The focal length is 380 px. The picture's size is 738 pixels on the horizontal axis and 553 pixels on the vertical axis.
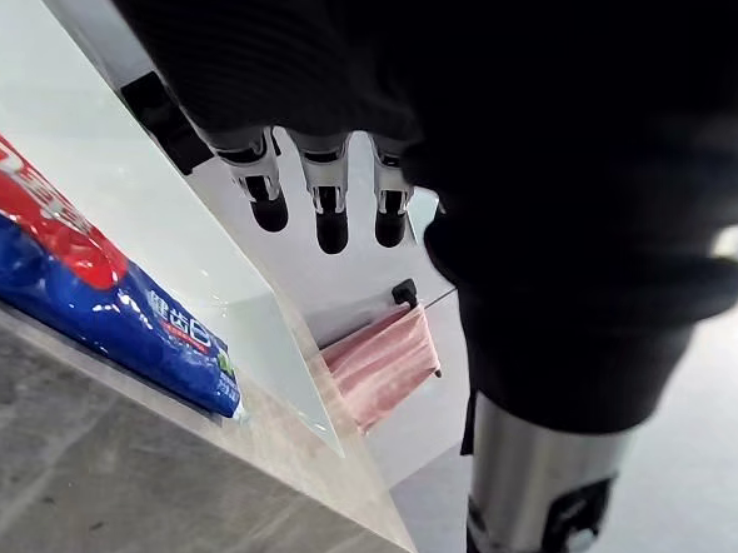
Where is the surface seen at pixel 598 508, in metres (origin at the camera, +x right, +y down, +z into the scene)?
(0.049, 0.050, 0.077)

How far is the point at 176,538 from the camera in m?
0.202

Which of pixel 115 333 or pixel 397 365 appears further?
pixel 397 365

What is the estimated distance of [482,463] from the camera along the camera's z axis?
8.6 centimetres

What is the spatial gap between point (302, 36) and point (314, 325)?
0.812 m

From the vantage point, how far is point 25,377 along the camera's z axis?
4.37 inches

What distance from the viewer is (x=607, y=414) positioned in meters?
0.064

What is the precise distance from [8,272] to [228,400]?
9.7 centimetres

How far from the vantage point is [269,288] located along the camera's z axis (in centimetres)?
58.9

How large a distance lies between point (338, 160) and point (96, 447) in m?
0.137

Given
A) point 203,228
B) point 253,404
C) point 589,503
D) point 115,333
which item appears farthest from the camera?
point 203,228

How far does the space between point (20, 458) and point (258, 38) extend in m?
0.156

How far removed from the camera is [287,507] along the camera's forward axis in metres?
0.232

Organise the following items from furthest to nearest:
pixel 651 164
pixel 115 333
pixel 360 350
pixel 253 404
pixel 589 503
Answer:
pixel 360 350
pixel 253 404
pixel 115 333
pixel 589 503
pixel 651 164

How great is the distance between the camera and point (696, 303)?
54 mm

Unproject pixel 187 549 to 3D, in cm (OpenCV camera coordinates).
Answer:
(-10.5, 15.8, 21.4)

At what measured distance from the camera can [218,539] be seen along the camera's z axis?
0.222 meters

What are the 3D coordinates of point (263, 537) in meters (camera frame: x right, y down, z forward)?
(-0.070, 0.173, 0.245)

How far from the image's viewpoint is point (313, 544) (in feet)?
0.944

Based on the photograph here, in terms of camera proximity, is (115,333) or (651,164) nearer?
(651,164)

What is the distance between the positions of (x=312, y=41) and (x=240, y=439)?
0.621 ft

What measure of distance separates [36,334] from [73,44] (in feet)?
1.203

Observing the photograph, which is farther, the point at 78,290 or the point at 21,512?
the point at 21,512
